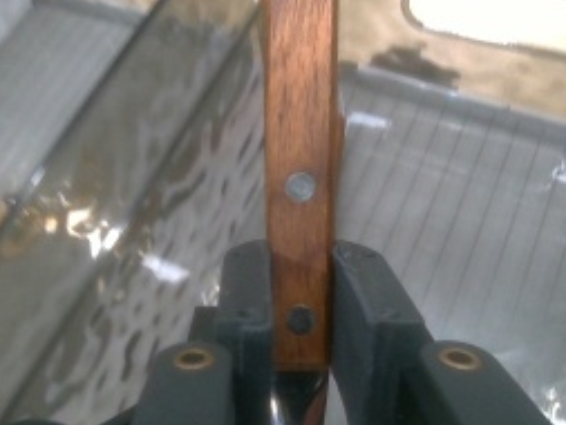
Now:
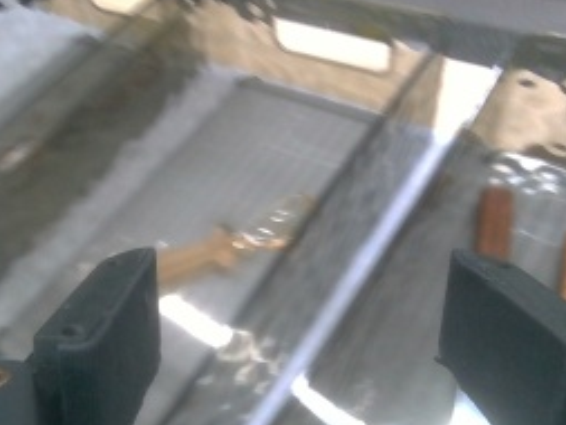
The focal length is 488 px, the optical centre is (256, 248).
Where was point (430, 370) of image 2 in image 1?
hidden
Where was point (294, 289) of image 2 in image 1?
[37, 291]
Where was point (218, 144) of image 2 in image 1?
[9, 85]
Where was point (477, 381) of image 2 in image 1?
on the gripper
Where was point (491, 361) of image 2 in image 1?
on the gripper
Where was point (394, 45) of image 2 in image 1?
out of view
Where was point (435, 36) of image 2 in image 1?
out of view
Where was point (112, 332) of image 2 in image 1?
on the gripper
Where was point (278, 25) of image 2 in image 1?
out of view
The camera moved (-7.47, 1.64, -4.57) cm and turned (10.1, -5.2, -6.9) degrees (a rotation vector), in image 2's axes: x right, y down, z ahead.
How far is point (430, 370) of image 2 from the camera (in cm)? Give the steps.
In image 1: hidden, so can't triangulate
Depth by eye ≈ 22.6 cm
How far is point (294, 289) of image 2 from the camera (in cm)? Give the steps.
In image 1: (37, 291)
Lens distortion: small
Corrected for the turn = (37, 291) rotated by (-10.1, 5.2, 6.9) degrees = (75, 352)
Parallax in x = 75 − 294 = -219 px
Pixels from centre = 75 − 256 = -181 px
Depth = (focal length × move right − pixels from centre × move ahead) ÷ parallax = (488 × (-7.47) − (-181) × (-4.57)) ÷ (-219) = (-3645.36 − 827.17) ÷ (-219) = -4472.53 ÷ (-219) = 20.4 cm
